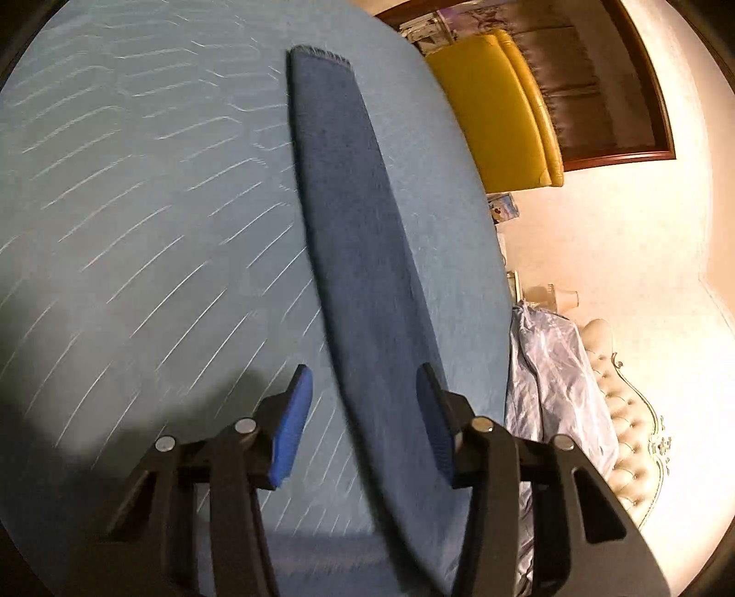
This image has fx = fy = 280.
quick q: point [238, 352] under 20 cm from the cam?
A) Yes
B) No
A) Yes
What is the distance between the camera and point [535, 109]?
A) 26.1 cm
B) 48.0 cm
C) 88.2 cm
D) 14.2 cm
C) 88.2 cm
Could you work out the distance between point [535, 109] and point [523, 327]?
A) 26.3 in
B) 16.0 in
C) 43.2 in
C) 43.2 in
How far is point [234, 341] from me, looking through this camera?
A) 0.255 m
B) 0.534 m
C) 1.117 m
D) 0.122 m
D) 0.122 m
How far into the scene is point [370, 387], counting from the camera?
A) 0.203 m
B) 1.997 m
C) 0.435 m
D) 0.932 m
A) 0.203 m
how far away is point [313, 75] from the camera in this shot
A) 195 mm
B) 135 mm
A) 195 mm
